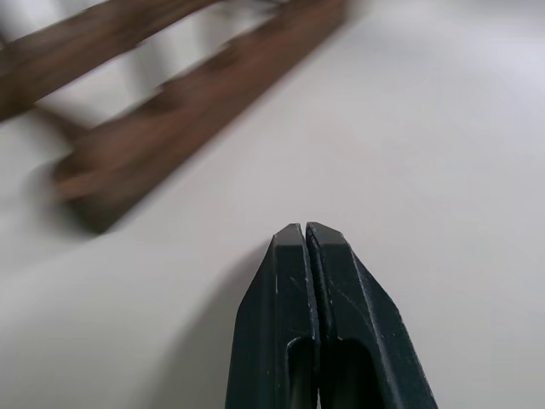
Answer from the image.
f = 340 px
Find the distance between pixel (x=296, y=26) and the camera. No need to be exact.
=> 17 cm.
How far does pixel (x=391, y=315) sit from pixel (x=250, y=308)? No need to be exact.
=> 3 cm.
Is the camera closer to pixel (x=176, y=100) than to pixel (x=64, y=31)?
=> Yes.
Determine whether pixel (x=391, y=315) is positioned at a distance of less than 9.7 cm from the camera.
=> Yes.
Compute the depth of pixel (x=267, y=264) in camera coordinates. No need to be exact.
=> 8 cm.
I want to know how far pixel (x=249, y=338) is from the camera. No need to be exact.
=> 6 cm.
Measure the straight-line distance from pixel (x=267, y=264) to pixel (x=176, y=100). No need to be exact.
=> 8 cm.
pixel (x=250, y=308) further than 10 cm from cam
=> No.
